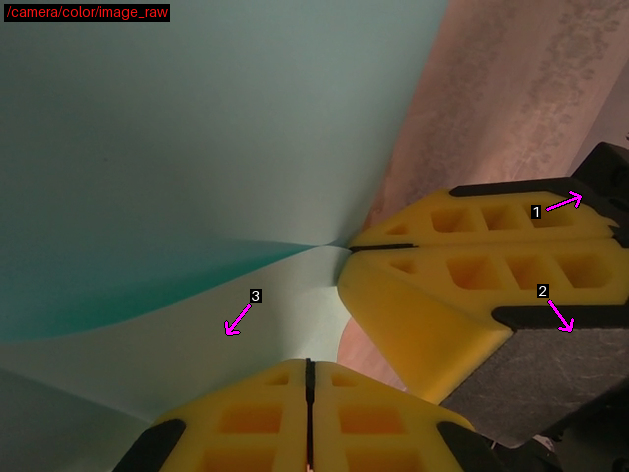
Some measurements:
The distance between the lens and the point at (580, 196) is 105 millimetres.
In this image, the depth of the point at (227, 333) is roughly 85 millimetres.
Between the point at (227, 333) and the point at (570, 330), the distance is 69 millimetres.
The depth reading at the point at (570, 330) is 74 millimetres.
